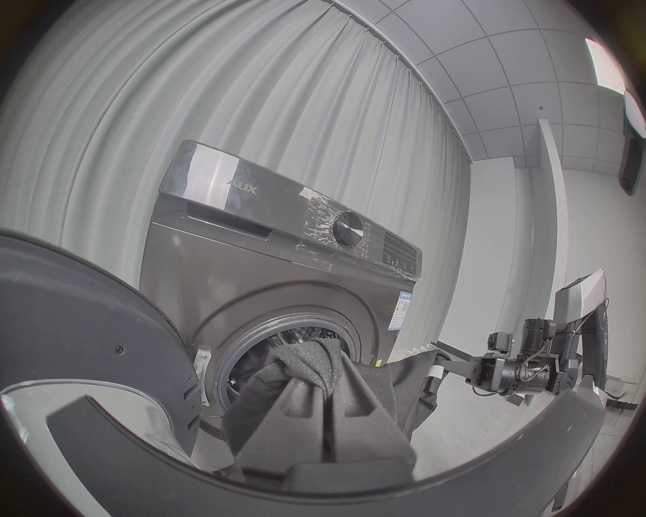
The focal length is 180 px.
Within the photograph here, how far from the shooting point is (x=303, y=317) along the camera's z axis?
30.9 centimetres

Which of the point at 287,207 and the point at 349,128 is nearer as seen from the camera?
the point at 287,207

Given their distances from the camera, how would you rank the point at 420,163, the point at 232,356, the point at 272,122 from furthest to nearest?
the point at 420,163
the point at 272,122
the point at 232,356

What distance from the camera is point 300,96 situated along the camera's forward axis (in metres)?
0.725

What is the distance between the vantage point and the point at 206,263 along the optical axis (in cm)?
21.5

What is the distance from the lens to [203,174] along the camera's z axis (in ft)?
0.628

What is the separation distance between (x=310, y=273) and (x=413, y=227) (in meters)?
1.292

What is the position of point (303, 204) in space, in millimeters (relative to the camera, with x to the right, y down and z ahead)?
(-31, -85, 271)

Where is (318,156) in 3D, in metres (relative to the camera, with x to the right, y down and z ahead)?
(-0.024, -0.528, 0.830)

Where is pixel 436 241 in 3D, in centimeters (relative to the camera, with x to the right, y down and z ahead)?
(114.6, -16.7, 156.9)

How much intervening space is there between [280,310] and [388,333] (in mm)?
315

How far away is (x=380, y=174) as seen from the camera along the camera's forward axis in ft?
3.493

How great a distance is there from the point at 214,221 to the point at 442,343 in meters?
2.849

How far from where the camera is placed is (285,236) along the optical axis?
0.841ft

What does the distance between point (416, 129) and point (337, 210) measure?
5.490 feet

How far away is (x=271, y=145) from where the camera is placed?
0.699 metres

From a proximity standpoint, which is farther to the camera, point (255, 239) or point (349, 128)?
point (349, 128)

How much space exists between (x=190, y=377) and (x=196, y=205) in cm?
23.2

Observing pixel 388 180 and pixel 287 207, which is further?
pixel 388 180

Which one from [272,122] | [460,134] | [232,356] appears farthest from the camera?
[460,134]

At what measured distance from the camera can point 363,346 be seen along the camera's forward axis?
405 millimetres

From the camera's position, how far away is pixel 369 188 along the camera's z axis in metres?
1.028

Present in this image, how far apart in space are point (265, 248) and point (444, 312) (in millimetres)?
2571
